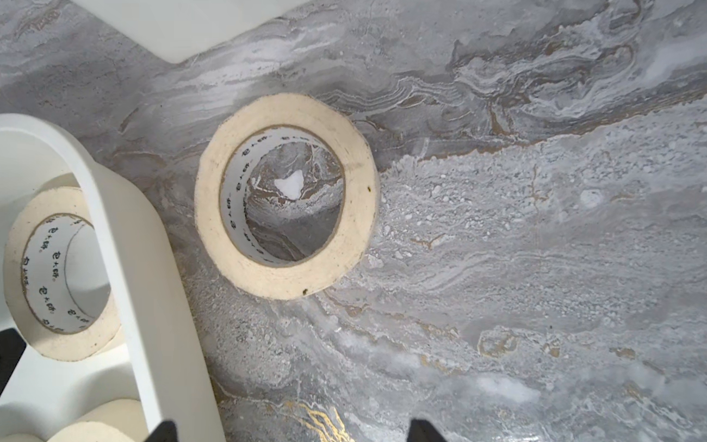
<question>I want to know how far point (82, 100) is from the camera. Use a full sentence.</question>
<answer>Point (82, 100) lies at roughly 0.28 meters from the camera.</answer>
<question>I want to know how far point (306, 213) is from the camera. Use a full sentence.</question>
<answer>Judging by eye, point (306, 213) is 0.25 meters from the camera.</answer>
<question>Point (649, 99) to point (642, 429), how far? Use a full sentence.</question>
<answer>The vector from point (649, 99) to point (642, 429) has a length of 0.17 meters.</answer>
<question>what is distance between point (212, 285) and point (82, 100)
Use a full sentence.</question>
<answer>The distance from point (212, 285) to point (82, 100) is 0.18 meters.</answer>
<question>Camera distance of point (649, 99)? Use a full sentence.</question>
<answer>The range from the camera to point (649, 99) is 0.23 meters.</answer>
